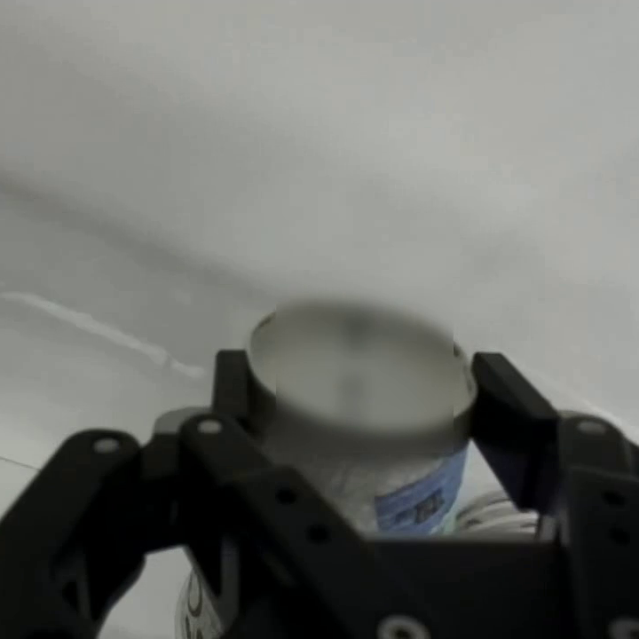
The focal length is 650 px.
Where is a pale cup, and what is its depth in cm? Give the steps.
Location: (339, 479)
Endpoints: (266, 402), (468, 435)
Size in the image = √((468 - 266)² + (435 - 402)²) = 205 px
Physical size ≈ 4.9 cm
Depth = focal length · physical size / size in the image = 650 · 4.9 / 205 = 15.5 cm
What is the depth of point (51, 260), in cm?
28.5
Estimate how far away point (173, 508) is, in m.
0.117
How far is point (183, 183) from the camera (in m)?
0.259
